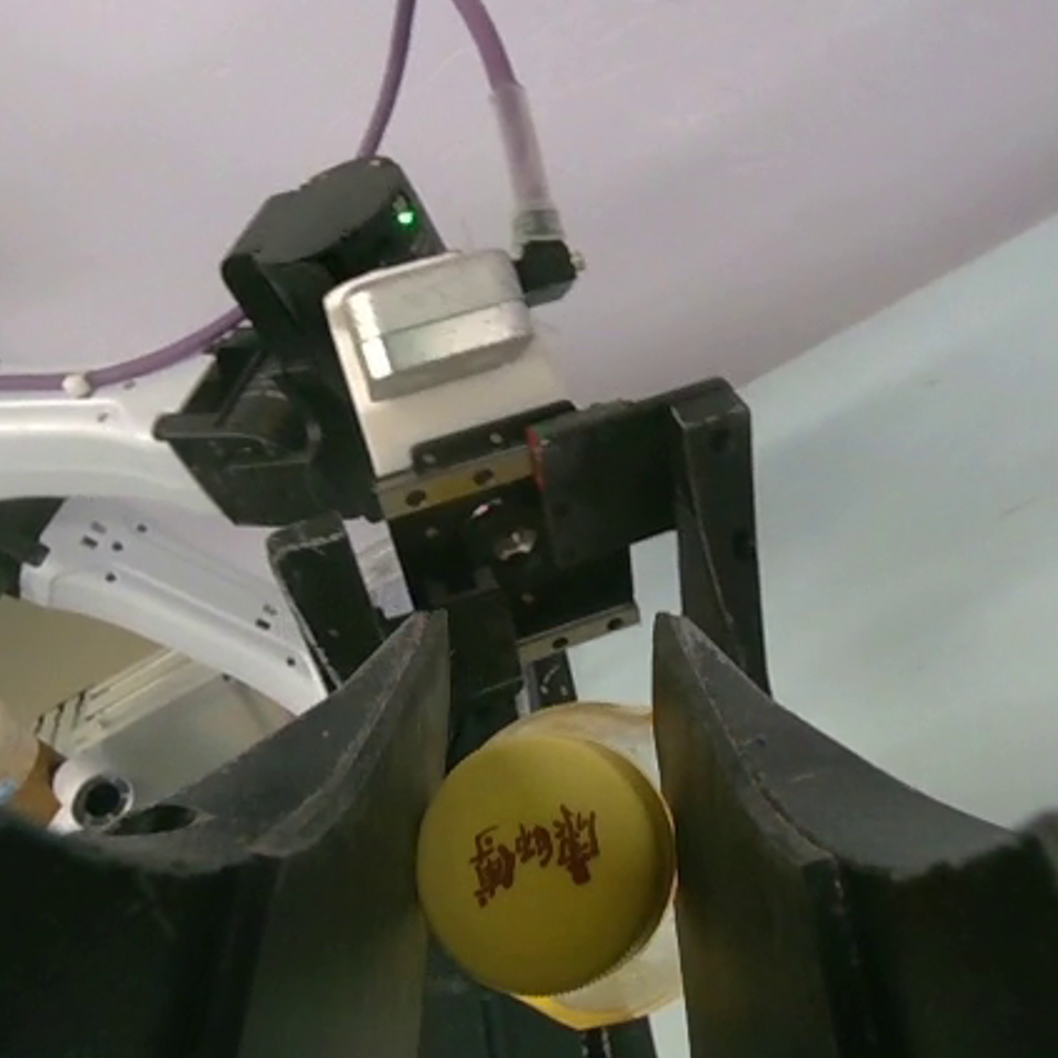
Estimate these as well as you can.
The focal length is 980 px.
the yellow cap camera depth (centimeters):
10.1
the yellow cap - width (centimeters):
2.7
